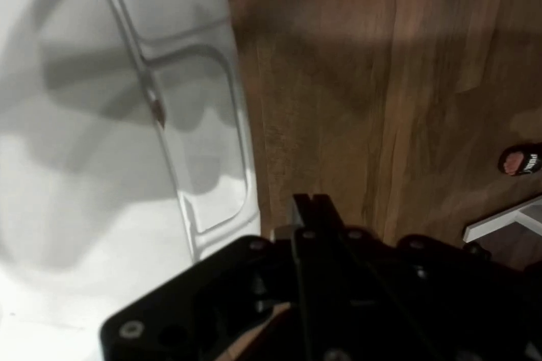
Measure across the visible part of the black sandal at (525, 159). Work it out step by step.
True span ≈ 10.5 cm
Opposite edges: (524, 144), (527, 173)
Span in pixels = √((527 - 524)² + (173 - 144)²) = 29 px
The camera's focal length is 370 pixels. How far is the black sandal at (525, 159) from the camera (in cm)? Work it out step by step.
Depth = focal length · true span / span in pixels = 370 · 10.5 / 29 = 134.0 cm
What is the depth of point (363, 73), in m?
0.914
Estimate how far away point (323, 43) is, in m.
0.831
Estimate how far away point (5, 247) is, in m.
0.145
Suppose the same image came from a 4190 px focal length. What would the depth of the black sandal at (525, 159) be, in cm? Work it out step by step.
Depth = focal length · true span / span in pixels = 4190 · 10.5 / 29 = 1517.1 cm
